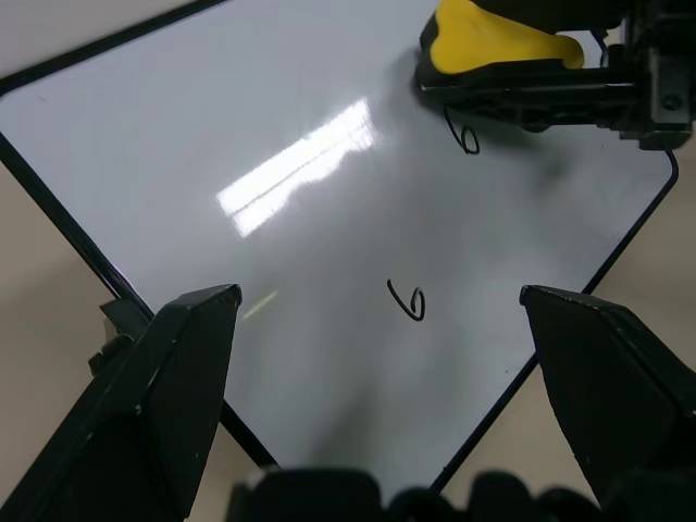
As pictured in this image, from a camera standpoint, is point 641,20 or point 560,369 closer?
point 560,369

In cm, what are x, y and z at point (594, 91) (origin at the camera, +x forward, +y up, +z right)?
(15.1, 6.1, 8.8)

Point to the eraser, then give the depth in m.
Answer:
(496,40), 0.163 m

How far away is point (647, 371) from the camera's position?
0.07 m

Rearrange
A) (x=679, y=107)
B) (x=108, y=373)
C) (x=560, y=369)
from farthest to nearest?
(x=679, y=107) > (x=560, y=369) > (x=108, y=373)

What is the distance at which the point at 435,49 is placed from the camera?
16.1 cm

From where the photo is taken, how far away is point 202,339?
79 millimetres

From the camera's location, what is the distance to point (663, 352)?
0.221 feet

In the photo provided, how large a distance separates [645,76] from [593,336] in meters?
0.12

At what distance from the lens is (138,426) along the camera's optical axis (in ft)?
0.19

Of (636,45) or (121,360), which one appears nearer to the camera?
(121,360)

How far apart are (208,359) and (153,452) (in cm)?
2.2

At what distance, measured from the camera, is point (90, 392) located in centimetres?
6.2

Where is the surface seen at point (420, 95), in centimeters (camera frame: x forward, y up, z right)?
(18.1, 7.1, 3.0)

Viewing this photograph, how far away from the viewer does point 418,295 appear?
0.17 meters

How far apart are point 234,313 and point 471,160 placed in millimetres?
129

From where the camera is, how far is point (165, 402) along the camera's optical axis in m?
0.06

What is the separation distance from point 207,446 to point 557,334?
0.07 metres
